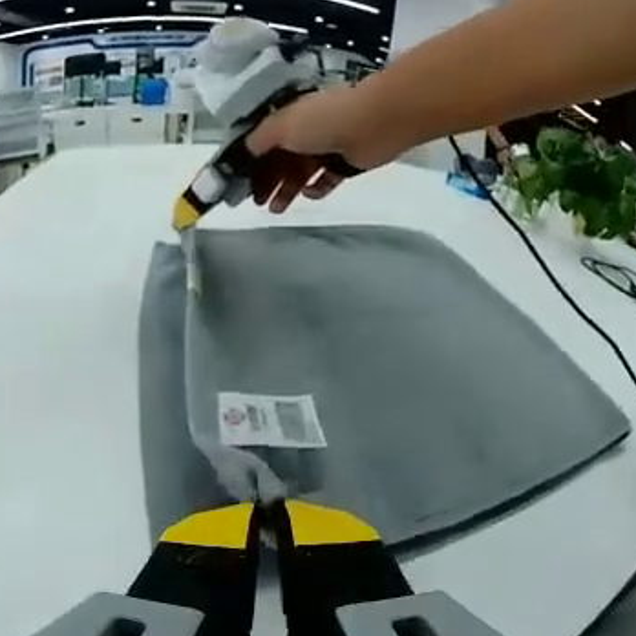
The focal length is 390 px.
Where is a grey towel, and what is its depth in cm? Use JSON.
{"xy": [454, 412], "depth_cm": 23.4}
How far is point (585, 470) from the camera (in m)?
0.199
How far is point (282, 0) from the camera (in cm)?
435.6
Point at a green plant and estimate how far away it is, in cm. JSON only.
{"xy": [593, 176], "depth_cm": 62.6}
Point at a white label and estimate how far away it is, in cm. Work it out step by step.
Location: (254, 421)
Opposite edges: (217, 419), (318, 422)
Size in the image = √((318 − 217)² + (422 − 419)²) = 101 px
Physical size ≈ 5.4 cm
Depth = focal length × physical size ÷ size in the image = 390 × 5.4 ÷ 101 = 20.9 cm
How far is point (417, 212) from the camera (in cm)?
67.2
